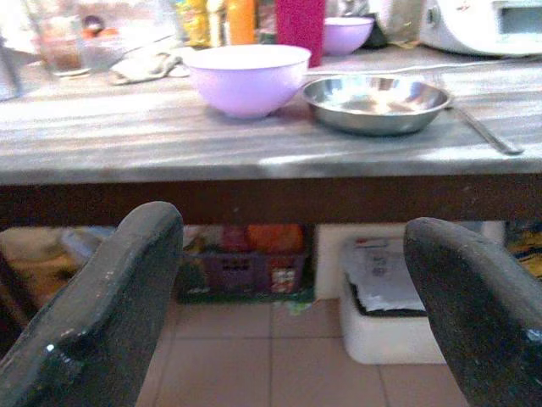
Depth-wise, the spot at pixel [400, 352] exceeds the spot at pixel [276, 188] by 0.56 m.
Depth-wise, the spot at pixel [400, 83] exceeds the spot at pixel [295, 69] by 0.06 m.
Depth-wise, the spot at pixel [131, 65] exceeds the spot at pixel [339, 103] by 0.19 m.
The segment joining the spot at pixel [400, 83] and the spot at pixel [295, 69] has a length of 0.14 m.
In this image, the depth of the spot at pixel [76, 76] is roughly 0.61 m.
